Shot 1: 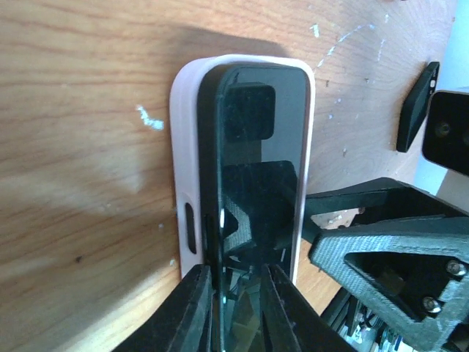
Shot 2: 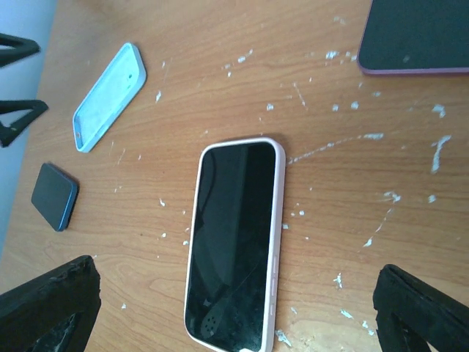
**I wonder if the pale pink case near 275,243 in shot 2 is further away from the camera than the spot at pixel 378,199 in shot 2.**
Yes.

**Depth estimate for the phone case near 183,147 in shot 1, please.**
8.5 cm.

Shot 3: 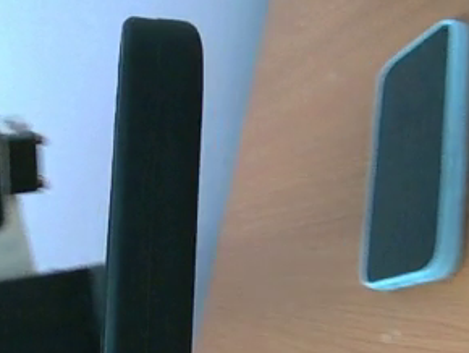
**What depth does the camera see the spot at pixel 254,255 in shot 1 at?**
11.3 cm.

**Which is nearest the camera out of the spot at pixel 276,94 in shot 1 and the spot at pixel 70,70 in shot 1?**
The spot at pixel 70,70 in shot 1.

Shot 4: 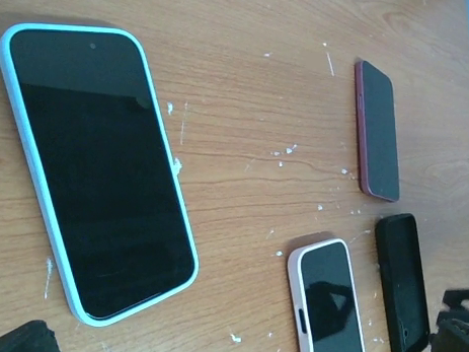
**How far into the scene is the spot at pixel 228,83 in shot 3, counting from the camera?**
84.2 cm.

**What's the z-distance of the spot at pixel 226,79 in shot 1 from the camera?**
7.7 cm.

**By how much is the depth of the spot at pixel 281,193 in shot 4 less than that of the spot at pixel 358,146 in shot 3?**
15.7 cm.

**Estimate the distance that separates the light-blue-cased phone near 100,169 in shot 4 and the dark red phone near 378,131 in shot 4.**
31.4 cm.

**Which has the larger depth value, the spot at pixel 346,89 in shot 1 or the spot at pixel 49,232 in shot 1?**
The spot at pixel 346,89 in shot 1.

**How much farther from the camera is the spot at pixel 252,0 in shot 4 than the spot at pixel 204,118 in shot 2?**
6.0 cm.

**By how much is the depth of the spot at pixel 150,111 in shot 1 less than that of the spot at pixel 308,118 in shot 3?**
49.5 cm.

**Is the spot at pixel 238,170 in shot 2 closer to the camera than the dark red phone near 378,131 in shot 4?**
Yes.

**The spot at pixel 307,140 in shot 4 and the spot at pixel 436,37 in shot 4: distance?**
40.3 cm.

